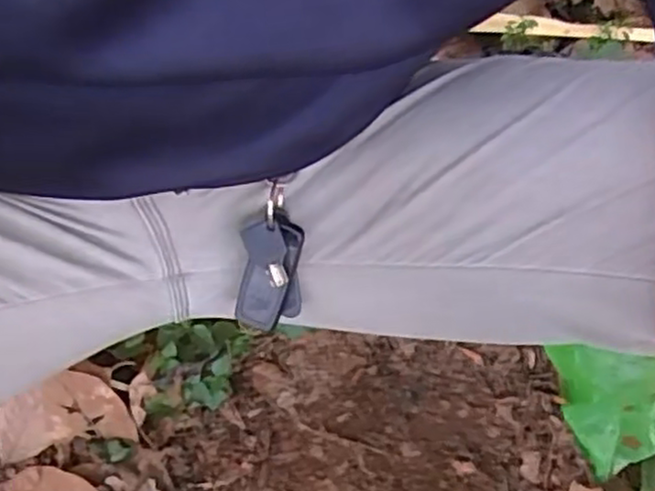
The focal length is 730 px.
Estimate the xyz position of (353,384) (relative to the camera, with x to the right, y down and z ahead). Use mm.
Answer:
(23, 131, 685)

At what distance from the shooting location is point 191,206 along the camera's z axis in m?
0.410

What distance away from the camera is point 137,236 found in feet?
1.357

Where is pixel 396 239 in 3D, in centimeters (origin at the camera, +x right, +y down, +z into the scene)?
(3.9, -0.3, 42.7)

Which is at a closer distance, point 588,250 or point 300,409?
point 588,250

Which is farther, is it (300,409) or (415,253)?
(300,409)

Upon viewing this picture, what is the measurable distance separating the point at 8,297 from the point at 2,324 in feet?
0.090

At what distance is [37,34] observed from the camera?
23.3cm

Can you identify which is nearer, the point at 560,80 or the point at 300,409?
the point at 560,80

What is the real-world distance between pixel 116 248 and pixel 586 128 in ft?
0.895

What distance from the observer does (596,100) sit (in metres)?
0.413

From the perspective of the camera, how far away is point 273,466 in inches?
24.67

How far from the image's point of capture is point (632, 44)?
855mm

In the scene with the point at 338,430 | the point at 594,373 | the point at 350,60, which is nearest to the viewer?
the point at 350,60

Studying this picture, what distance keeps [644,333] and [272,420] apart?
341mm

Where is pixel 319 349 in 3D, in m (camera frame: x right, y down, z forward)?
(-0.009, 0.100, 0.695)

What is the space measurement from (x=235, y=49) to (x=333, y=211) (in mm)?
180

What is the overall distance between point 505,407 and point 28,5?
0.532 meters

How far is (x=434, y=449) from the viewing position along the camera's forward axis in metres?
0.663

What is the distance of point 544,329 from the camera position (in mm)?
435

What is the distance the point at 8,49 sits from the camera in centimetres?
23.9

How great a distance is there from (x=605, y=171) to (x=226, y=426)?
0.397 m

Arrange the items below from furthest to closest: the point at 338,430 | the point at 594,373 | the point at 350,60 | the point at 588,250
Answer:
the point at 338,430 > the point at 594,373 > the point at 588,250 > the point at 350,60
